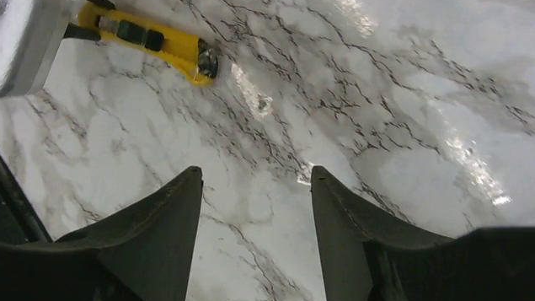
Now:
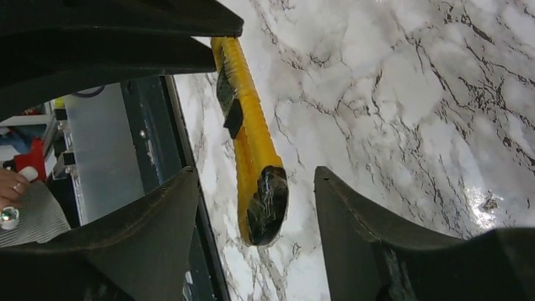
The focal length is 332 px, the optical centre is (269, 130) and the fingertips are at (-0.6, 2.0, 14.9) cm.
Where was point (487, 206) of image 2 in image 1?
[261, 107]
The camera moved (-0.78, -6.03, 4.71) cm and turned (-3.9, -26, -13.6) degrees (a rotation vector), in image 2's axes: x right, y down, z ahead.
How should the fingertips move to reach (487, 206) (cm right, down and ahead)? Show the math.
In image 1: (261, 107)
Lens distortion: small
Corrected for the turn = (261, 107) rotated by (3.9, 26, 13.6) degrees = (430, 98)
Parallax in y = 98 − 206 = -108 px
Pixels from centre = 98 − 130 = -32 px
Depth = (focal length × move down − pixels from centre × move ahead) / parallax = (332 × (-6.03) − (-32) × 4.71) / (-108) = (-2001.96 − (-150.72)) / (-108) = -1851.24 / (-108) = 17.1 cm
Right of the camera ≈ 11.4 cm
Down from the camera ≈ 4.0 cm
Offset = (right, down, depth) − fingertips = (11.4, 4.0, 17.1) − (-0.6, 2.0, 14.9) = (12.0, 2.0, 2.2) cm
Between the fingers? no
